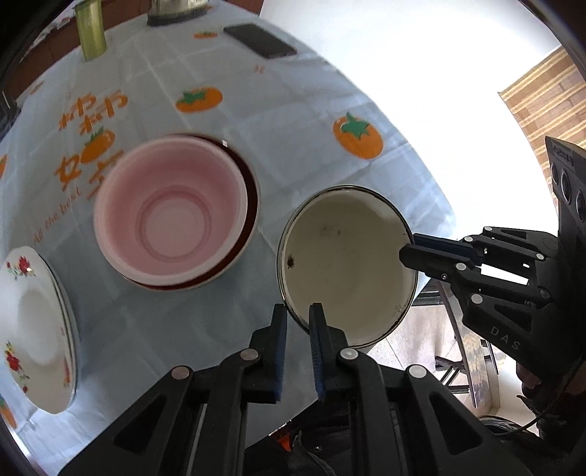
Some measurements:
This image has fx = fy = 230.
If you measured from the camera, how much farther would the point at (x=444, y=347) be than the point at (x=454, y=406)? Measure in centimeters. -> around 118.3 cm
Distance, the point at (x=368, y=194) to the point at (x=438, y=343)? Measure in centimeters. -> around 155.9 cm
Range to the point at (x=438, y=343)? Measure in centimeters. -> around 121.4 cm
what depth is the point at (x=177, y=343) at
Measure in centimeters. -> around 17.4 cm
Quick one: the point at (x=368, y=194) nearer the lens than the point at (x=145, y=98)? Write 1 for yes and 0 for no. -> 1
